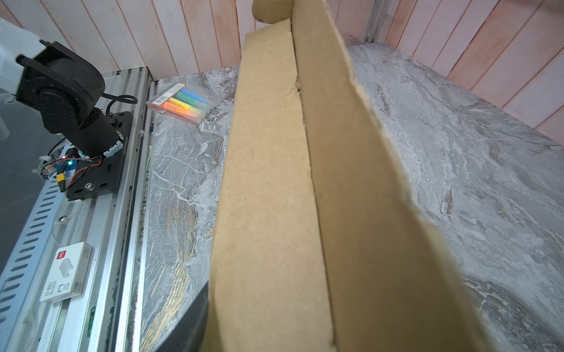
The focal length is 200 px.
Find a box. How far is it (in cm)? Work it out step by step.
Pixel: (71, 260)
Edge pixels: (50, 268), (84, 279)
Size in pixels = sqrt((84 - 50)**2 + (279 - 268)**2) = 36 px
True size ~ 4.0 cm
Depth = focal length * true size / size in pixels = 200 * 4.0 / 36 = 22.2 cm
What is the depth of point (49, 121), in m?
0.26
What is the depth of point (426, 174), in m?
0.32
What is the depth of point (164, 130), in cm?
39.9
